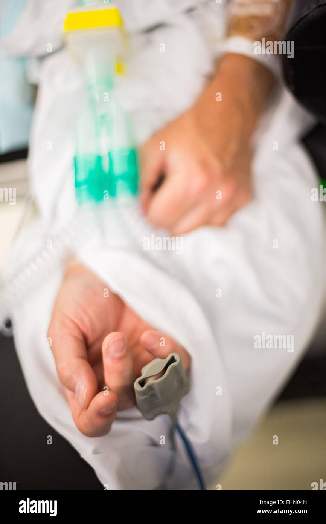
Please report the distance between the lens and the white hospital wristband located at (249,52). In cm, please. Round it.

52

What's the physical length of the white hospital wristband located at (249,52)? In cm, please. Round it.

6

